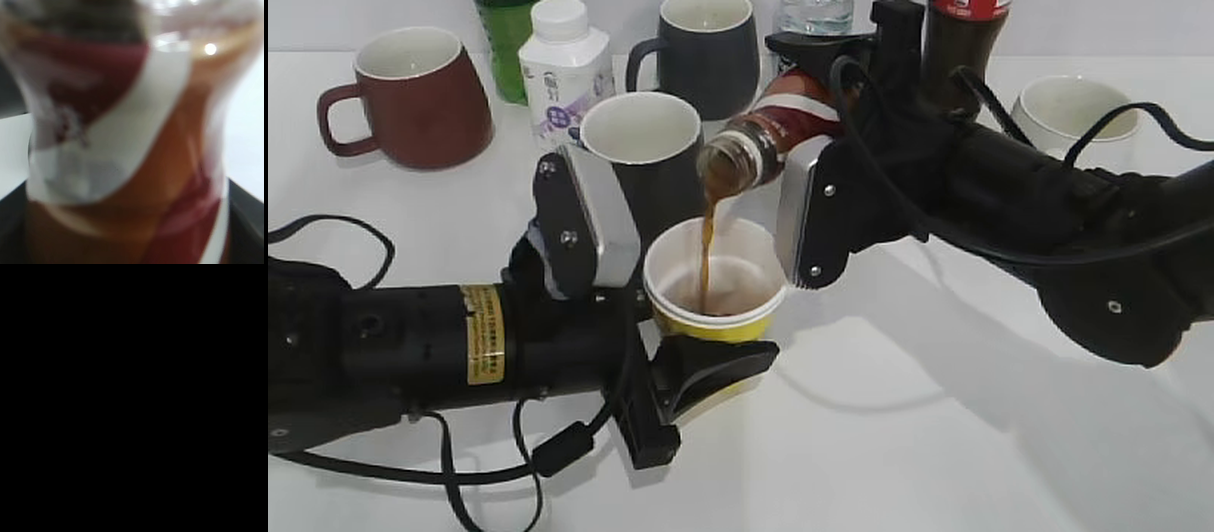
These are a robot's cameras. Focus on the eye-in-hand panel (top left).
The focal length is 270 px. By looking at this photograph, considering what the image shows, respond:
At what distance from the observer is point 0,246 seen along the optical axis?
0.067m

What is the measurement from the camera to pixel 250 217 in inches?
2.95

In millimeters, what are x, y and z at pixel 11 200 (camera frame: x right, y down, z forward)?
(-37, 21, 83)

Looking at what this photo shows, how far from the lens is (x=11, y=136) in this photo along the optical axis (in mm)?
226

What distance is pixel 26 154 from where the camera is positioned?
0.242 metres

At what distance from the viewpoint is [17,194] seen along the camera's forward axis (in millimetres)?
87

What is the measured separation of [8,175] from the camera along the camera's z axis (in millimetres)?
215

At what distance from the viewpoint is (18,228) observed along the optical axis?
75 mm

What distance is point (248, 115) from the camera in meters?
0.273

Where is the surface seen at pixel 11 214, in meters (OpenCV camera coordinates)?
(-0.034, 0.023, 0.076)

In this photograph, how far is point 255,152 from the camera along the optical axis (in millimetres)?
261
